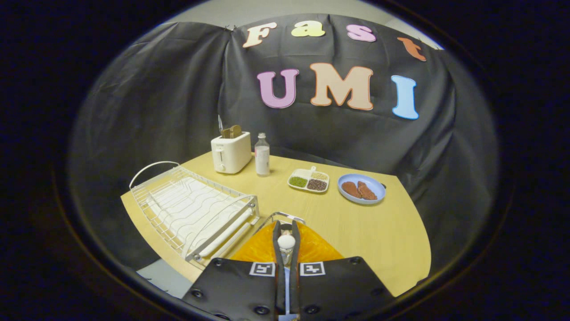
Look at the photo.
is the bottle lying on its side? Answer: No, the bottle is standing upright.
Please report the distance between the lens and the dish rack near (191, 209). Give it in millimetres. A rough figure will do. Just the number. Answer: 383
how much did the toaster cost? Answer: Can't tell what the toaster cost from a photo.
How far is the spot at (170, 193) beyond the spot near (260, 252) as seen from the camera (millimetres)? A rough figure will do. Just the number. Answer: 357
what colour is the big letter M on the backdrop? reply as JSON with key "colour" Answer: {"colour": "tan"}
